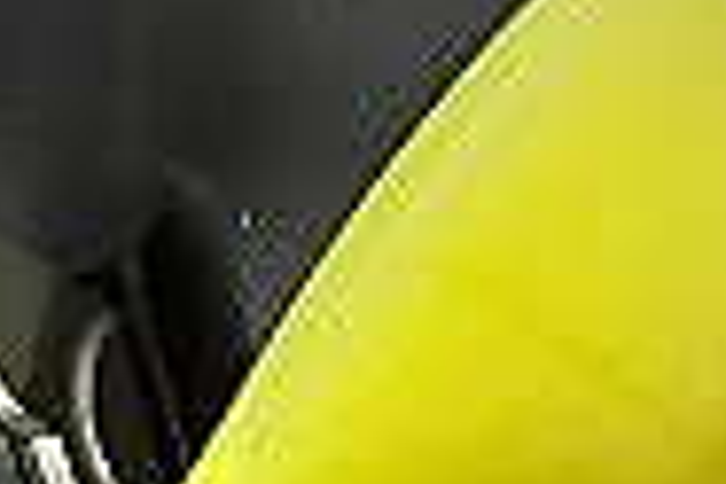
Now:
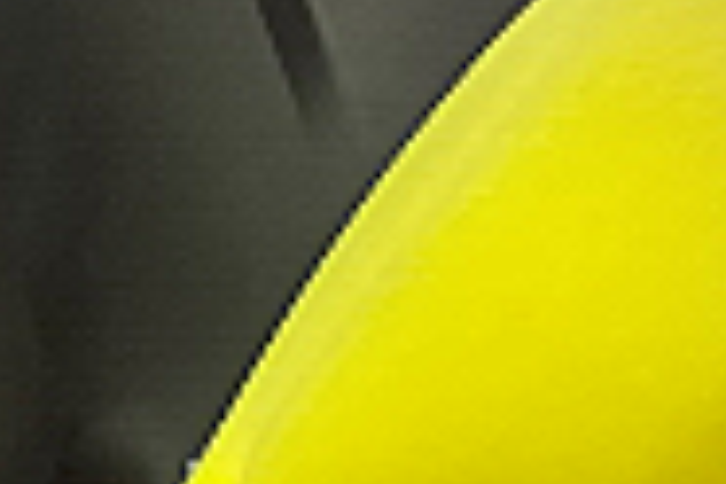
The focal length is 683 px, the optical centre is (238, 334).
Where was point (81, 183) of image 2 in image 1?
[179, 9]
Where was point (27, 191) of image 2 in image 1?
[136, 10]
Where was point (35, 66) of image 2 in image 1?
out of view
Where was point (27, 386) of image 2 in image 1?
[121, 159]
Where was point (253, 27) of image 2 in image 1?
out of view
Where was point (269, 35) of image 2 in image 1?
out of view
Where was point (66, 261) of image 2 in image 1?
[164, 67]
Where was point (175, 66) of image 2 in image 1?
out of view
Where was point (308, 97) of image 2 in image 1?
out of view
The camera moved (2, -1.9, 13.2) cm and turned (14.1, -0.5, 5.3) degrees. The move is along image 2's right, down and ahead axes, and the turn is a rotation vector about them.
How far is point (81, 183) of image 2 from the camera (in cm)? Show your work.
Match in image 1: (179, 9)
Lens distortion: small
With the camera's turn undone = (179, 9) rotated by (-14.1, 0.5, -5.3) degrees = (169, 203)
Disparity in x = 169 - 81 = 88 px
Pixels from centre = 169 - 238 = -69 px
Depth = (focal length · move right - pixels from centre · move ahead) / disparity = (683 · 2 - (-69) · 13.2) / 88 = (1366 - (-910.8)) / 88 = 2276.8 / 88 = 25.9 cm
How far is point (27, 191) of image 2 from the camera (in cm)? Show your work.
Match in image 1: (136, 10)
Lens distortion: small
With the camera's turn undone = (136, 10) rotated by (-14.1, 0.5, -5.3) degrees = (130, 207)
Disparity in x = 130 - 27 = 103 px
Pixels from centre = 130 - 238 = -108 px
Depth = (focal length · move right - pixels from centre · move ahead) / disparity = (683 · 2 - (-108) · 13.2) / 103 = (1366 - (-1425.6)) / 103 = 2791.6 / 103 = 27.1 cm
